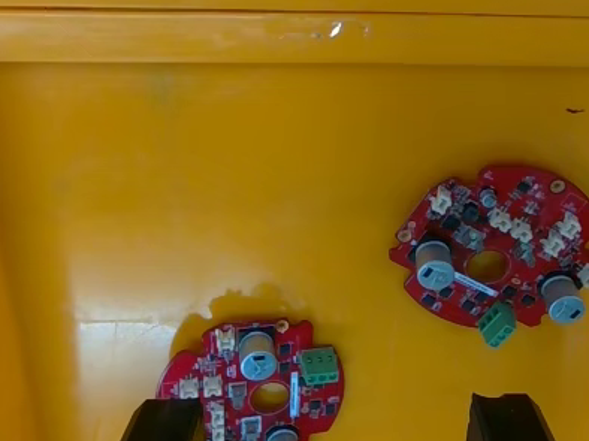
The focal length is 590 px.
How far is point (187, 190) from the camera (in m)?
0.257
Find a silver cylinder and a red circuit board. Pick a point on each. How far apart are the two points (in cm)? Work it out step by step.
Silver cylinder: pixel (257, 356), depth ~ 26.2 cm
Red circuit board: pixel (467, 227), depth ~ 25.9 cm
Offset in the image plane ~ 11.0 cm
Depth offset = 26.2 - 25.9 = 0.3 cm
Distance = sqrt(offset in the image plane**2 + depth offset**2) = sqrt(11.0**2 + 0.3**2) = 11.0 cm
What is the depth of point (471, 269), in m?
0.274
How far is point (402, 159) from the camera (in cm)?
25.7
